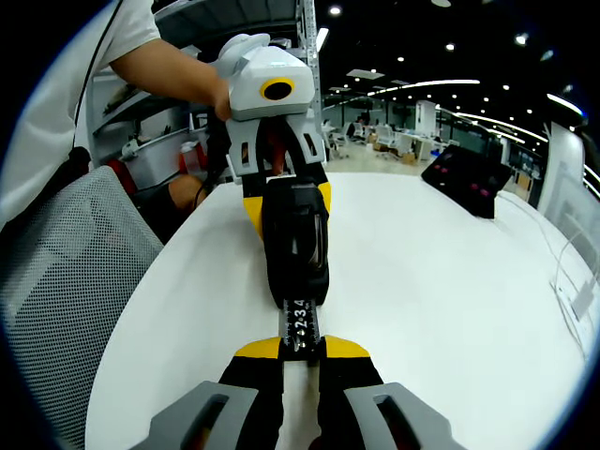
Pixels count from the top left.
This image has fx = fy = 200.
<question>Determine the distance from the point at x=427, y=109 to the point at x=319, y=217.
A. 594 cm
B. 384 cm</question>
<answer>A</answer>
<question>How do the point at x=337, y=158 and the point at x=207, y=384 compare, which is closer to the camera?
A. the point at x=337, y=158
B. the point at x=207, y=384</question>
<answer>B</answer>
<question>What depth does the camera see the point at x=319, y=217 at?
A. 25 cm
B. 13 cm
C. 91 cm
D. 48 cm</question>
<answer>B</answer>
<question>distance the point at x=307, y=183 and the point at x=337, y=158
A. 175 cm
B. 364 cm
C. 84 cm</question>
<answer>B</answer>
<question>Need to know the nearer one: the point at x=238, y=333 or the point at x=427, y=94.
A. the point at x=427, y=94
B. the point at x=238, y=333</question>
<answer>B</answer>
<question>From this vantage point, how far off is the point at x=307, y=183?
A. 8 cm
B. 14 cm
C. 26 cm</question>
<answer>B</answer>
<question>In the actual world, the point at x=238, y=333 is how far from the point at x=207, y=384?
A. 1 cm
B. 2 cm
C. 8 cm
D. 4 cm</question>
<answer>C</answer>
